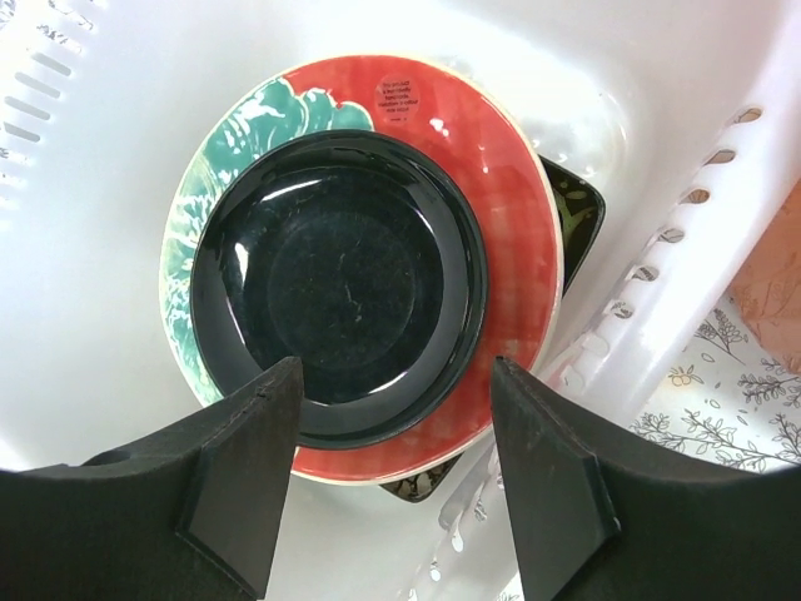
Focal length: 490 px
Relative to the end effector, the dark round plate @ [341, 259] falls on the left.
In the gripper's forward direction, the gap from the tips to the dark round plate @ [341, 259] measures 9.1 cm.
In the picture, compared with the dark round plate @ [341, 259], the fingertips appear lower.
